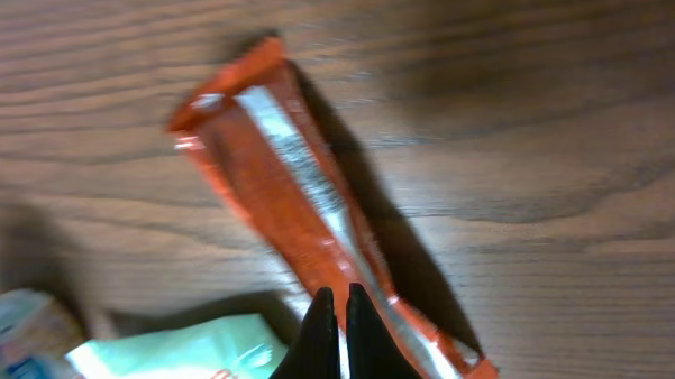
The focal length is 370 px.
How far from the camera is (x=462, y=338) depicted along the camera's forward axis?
0.164 meters

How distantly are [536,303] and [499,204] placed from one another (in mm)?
46

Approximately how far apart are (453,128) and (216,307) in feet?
0.480

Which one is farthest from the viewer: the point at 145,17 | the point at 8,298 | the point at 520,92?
the point at 8,298

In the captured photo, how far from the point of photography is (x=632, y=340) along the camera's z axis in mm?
147

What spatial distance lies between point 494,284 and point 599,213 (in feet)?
0.154

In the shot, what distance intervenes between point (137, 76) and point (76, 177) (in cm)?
6.8

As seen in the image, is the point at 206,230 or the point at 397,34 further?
the point at 206,230

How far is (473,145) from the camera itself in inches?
5.39

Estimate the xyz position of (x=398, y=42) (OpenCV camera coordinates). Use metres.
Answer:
(0.022, -0.054, 0.131)

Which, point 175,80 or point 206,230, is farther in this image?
point 206,230

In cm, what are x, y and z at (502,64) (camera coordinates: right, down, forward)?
(5.7, -4.4, 12.6)

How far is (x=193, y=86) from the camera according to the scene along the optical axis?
15.4 centimetres

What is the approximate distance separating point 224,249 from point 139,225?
47 millimetres

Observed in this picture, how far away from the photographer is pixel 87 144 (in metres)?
0.175

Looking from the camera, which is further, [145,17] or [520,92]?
[145,17]

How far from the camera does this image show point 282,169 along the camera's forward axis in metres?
0.135

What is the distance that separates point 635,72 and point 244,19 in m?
0.138

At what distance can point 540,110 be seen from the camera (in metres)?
0.128

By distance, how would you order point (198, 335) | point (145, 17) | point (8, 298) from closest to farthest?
point (145, 17) → point (198, 335) → point (8, 298)

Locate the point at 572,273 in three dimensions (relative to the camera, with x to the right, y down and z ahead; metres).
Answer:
(0.092, 0.033, 0.144)

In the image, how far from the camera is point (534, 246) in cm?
14.4

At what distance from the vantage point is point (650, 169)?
0.127 m
